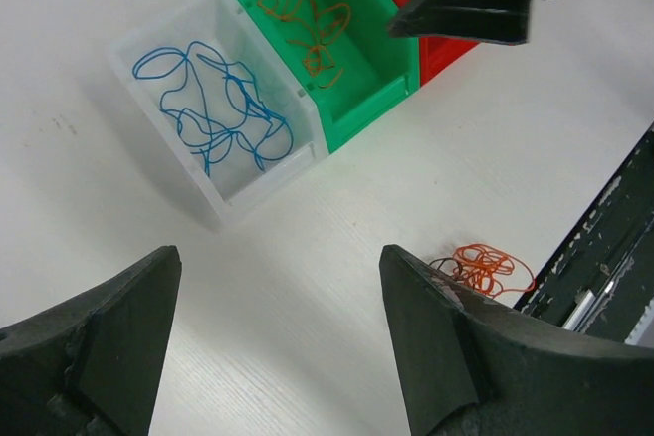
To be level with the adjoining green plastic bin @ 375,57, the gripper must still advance 31.5 cm.
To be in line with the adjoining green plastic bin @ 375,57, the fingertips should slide 9.9 cm to the right.
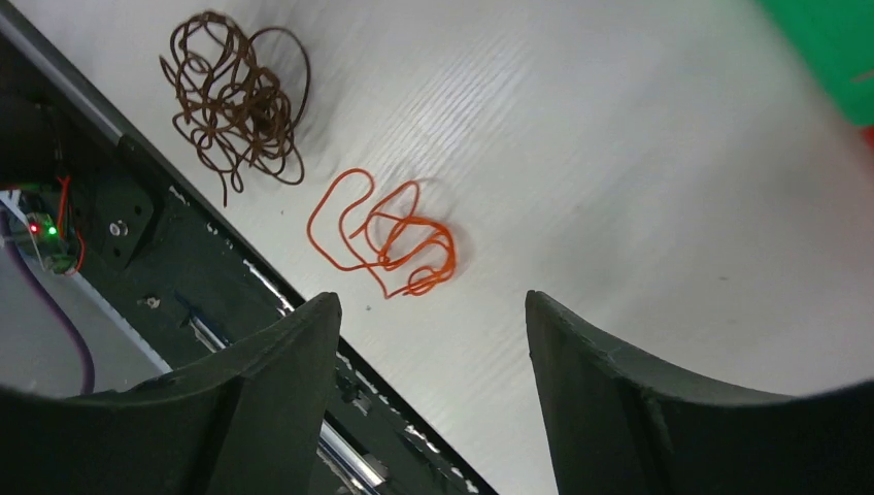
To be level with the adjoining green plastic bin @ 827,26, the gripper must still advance 6.2 cm.
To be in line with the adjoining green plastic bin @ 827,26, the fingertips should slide 12.6 cm to the right.
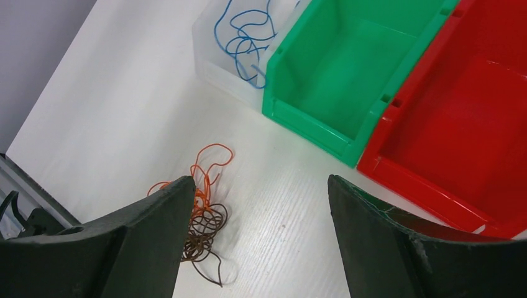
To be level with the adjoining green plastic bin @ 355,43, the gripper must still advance 22.3 cm.
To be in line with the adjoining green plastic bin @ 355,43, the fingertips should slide 11.5 cm to the right.
